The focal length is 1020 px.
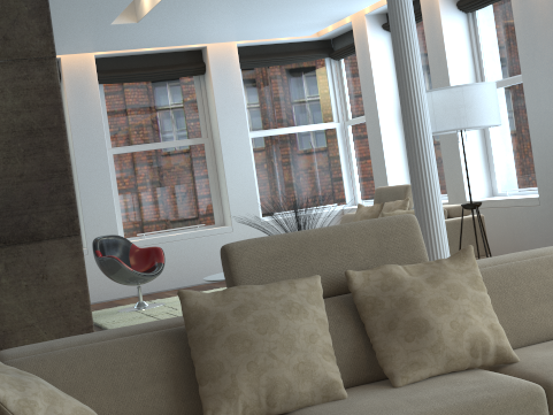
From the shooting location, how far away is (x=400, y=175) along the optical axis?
483 inches

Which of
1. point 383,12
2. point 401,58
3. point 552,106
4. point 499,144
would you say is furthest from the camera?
point 383,12

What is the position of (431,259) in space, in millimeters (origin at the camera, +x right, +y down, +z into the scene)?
(951, 318, 6213)

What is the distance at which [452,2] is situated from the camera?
1048 centimetres

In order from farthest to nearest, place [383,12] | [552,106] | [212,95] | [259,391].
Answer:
[212,95] > [383,12] > [552,106] > [259,391]

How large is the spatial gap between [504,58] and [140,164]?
16.9 ft

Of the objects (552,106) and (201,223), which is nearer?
(552,106)

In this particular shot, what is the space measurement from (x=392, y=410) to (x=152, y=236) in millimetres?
10191

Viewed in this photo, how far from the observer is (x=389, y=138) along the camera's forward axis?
40.1ft

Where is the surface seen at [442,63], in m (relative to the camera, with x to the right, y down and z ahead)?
(1.73, -1.51, 10.54)

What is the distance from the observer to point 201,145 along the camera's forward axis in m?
13.4

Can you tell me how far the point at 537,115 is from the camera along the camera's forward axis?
355 inches

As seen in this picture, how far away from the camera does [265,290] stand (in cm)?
355

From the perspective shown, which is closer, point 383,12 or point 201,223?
point 383,12

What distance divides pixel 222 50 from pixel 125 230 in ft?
8.54

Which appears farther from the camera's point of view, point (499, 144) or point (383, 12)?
point (383, 12)

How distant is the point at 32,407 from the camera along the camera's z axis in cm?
283

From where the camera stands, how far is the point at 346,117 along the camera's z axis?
14.0 meters

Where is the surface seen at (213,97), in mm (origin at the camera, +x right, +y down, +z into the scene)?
(-805, -1419, 13165)

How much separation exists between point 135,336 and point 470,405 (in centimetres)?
115

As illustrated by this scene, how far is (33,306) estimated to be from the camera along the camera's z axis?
18.8 feet

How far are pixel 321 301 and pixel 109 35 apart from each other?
827 centimetres

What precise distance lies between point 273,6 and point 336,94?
342 cm
